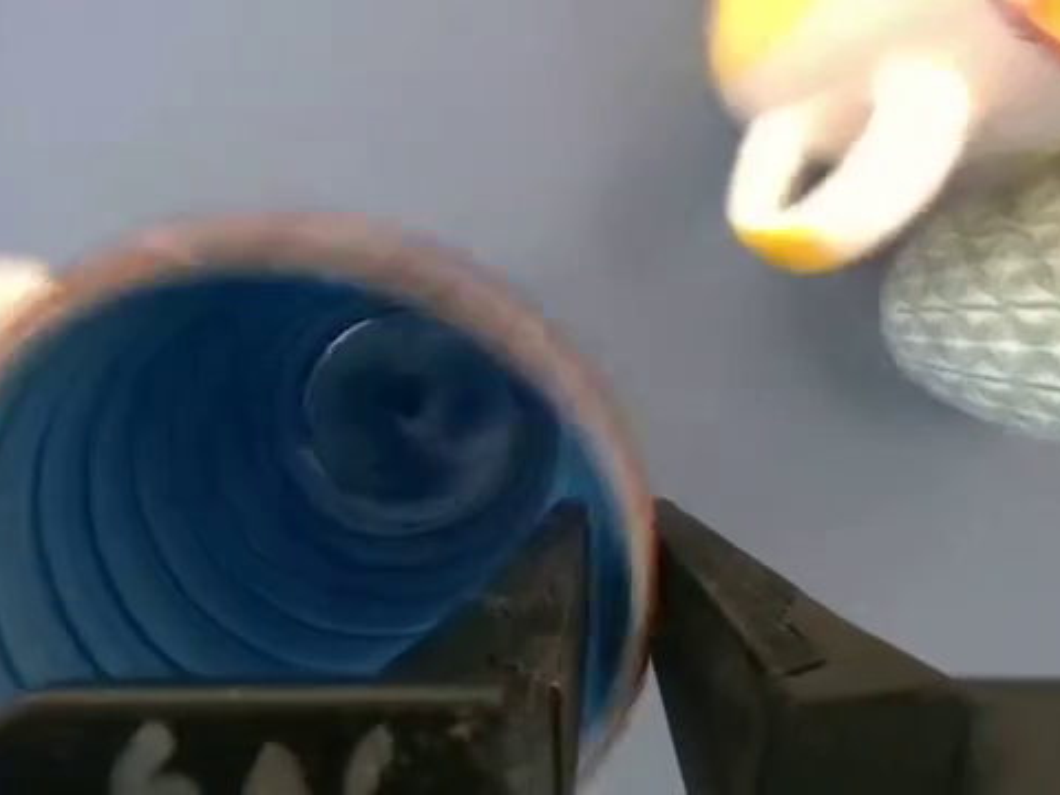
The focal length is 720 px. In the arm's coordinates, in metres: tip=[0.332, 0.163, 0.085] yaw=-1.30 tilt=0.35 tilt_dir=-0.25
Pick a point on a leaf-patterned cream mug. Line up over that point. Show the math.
Leaf-patterned cream mug: at (893, 87)
Where the gripper would land: (532, 460)
Error right in the picture ≈ 0.049 m
Error up in the picture ≈ 0.072 m
Picture right, in the arm's axes = (cos(yaw), sin(yaw)) = (cos(-1.30), sin(-1.30)) = (0.267, -0.964)
Picture up, in the arm's axes = (-sin(yaw), cos(yaw)) = (0.964, 0.267)
Move = error right × picture right + error up × picture up = 0.049 × (0.267, -0.964) + 0.072 × (0.964, 0.267) = (0.082, -0.028) m
Goal = tip + move = (0.332, 0.163) + (0.082, -0.028) = (0.414, 0.135) m
Length of the move = √(0.082² + (-0.028)²) = 0.087 m
Lined up already (within 0.02 m)? 0.087 ≥ 0.02, so no
